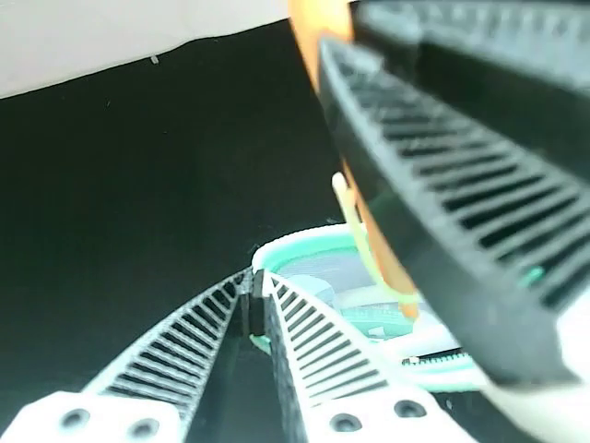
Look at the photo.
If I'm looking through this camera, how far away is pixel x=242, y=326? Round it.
~13 cm.
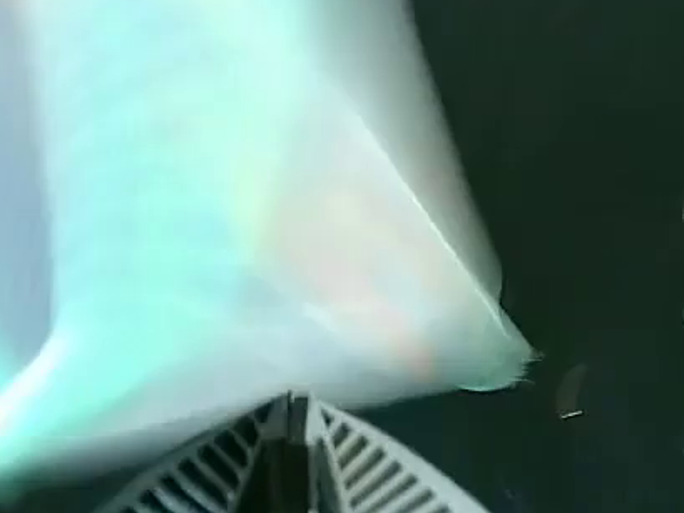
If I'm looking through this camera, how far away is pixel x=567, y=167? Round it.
~27 cm.
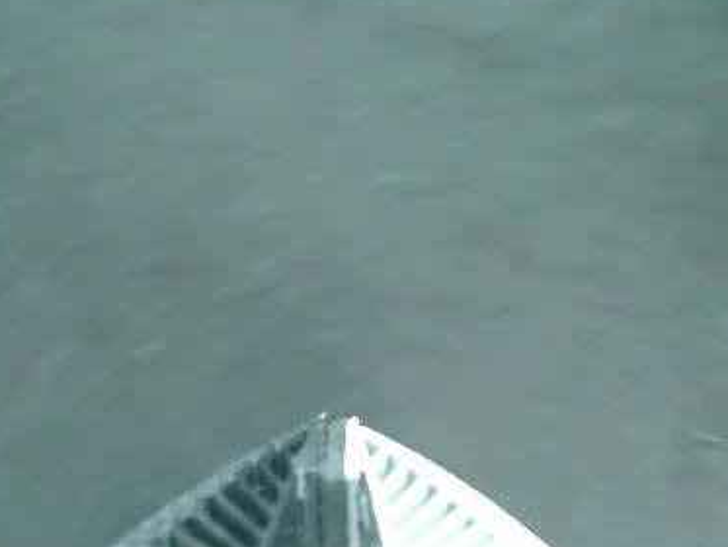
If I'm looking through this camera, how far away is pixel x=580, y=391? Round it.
~15 cm.
